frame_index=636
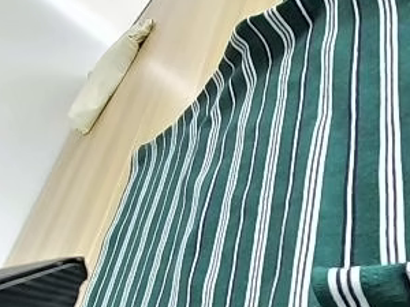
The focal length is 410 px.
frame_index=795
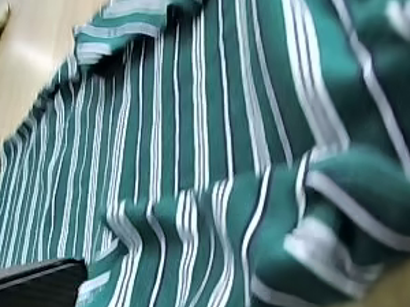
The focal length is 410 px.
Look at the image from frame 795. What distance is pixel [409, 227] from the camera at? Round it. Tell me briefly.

Roughly 9cm from the viewpoint.

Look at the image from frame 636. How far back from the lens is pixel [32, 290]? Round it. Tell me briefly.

I'd say 8cm.

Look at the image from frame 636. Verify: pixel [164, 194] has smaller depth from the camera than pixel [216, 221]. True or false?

false

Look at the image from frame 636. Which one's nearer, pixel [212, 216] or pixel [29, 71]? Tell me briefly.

Going with pixel [212, 216].

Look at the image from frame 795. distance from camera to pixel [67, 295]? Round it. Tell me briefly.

Around 9cm.

